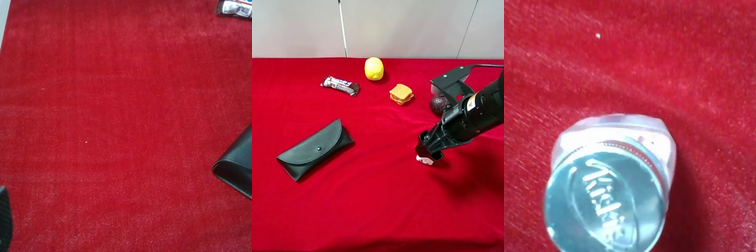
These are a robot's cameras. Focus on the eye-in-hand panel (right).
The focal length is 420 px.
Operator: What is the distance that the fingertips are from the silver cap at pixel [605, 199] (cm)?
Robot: 1.6 cm
